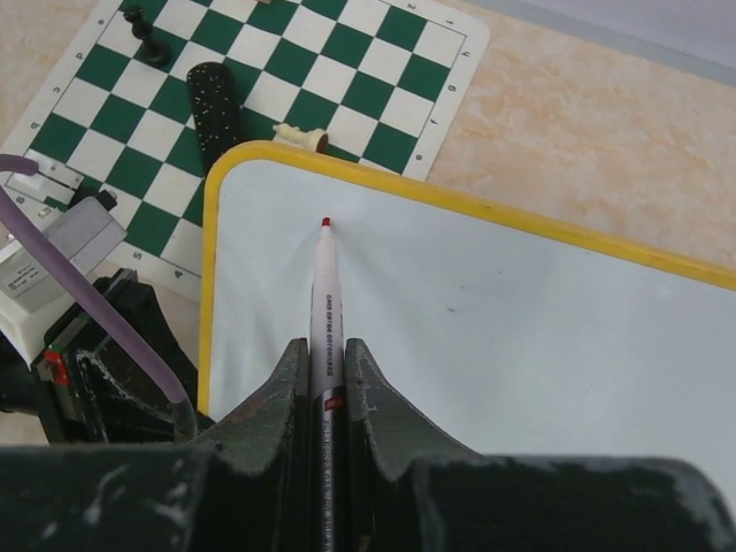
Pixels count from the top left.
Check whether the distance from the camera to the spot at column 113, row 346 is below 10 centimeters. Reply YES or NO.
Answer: NO
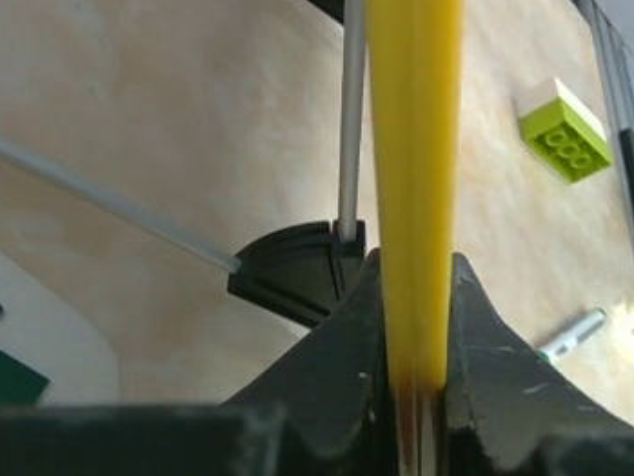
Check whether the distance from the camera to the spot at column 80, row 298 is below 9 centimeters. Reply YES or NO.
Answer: NO
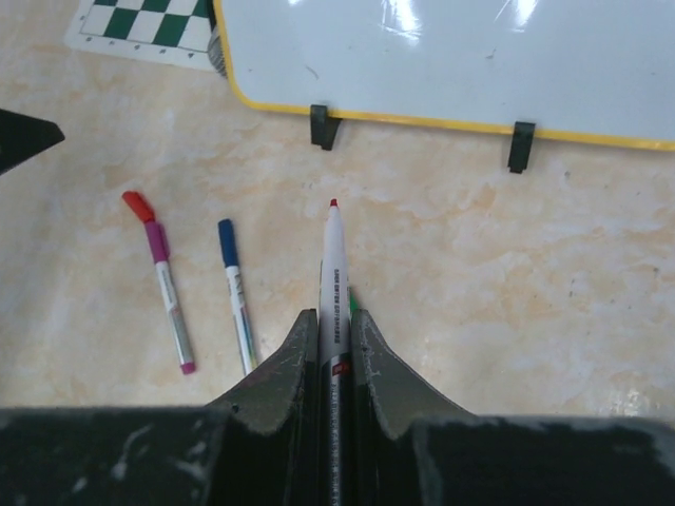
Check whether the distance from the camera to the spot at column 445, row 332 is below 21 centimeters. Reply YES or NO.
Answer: NO
